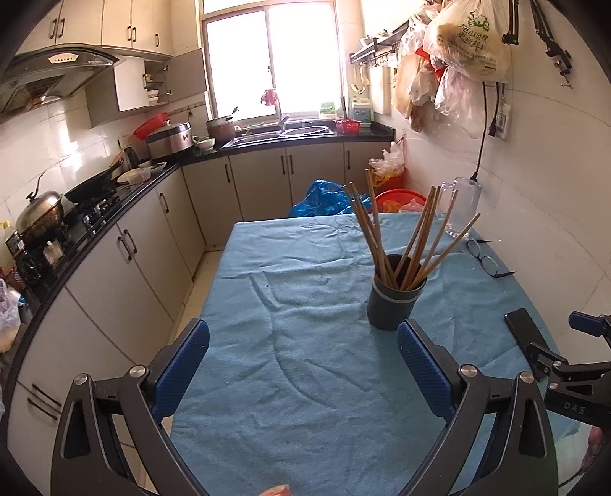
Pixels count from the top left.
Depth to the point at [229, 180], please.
Roughly 146 centimeters from the viewpoint.
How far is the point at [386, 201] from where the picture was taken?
The point at [386, 201] sits about 101 centimeters away.
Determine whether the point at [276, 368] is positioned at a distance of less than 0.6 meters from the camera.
Yes.
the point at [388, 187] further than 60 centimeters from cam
Yes.
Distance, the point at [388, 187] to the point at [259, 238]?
Close to 97 centimeters.
